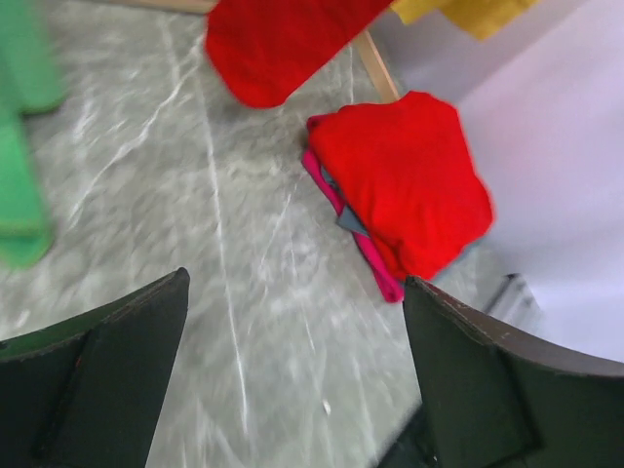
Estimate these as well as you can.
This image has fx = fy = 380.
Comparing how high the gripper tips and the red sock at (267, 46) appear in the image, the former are lower.
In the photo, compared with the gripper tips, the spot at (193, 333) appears lower.
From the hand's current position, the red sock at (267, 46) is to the left.
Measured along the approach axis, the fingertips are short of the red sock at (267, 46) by 18.7 centimeters.
